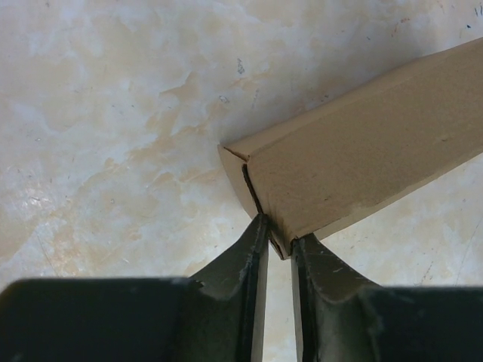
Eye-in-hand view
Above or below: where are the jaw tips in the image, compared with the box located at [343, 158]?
below
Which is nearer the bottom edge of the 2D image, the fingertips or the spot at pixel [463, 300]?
the spot at pixel [463, 300]
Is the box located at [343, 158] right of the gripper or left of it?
right
